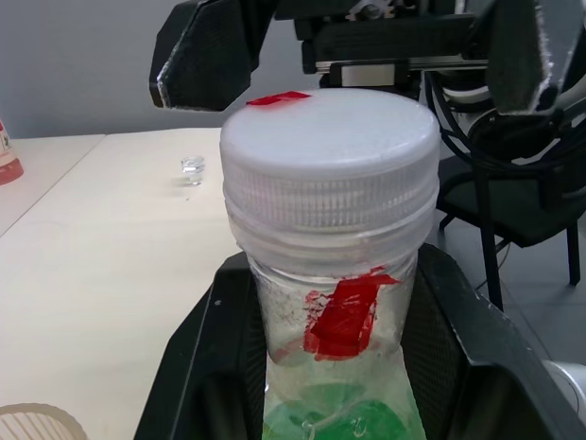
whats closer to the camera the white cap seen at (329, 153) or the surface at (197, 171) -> the white cap seen at (329, 153)
